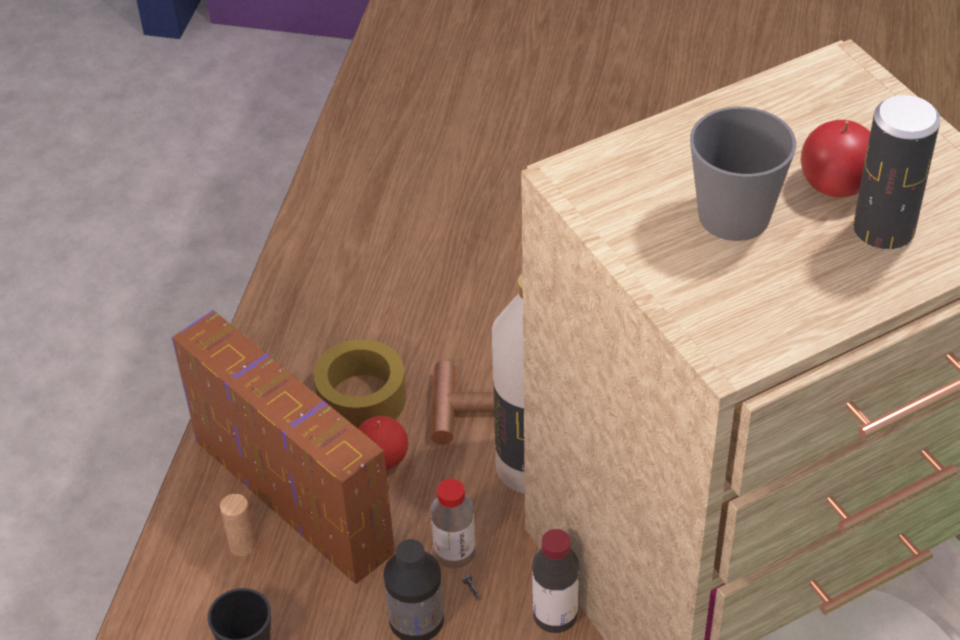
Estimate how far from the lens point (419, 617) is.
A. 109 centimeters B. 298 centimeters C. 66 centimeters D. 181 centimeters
D. 181 centimeters
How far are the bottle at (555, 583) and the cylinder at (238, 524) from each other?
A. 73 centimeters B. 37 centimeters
B. 37 centimeters
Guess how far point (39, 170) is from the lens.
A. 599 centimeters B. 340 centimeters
B. 340 centimeters
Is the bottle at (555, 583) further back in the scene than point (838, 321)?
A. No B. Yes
B. Yes
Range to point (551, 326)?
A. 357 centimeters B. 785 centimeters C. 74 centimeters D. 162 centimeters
D. 162 centimeters
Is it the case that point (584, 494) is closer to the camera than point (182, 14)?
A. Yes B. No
A. Yes
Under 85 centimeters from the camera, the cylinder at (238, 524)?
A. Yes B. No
B. No
